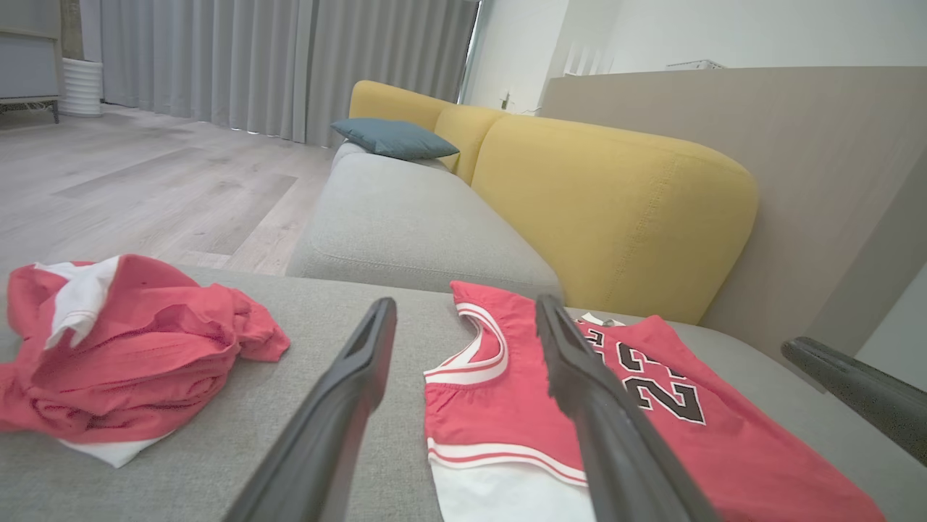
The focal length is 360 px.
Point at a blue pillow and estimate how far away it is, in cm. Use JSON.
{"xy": [391, 138], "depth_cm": 161.4}
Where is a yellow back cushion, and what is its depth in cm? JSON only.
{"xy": [628, 204], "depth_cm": 69.5}
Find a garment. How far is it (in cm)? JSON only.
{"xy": [136, 336], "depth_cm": 21.5}
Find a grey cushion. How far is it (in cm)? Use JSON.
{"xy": [407, 233], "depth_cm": 71.9}
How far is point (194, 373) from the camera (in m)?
0.227
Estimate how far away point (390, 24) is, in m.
3.108
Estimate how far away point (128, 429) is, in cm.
20.0
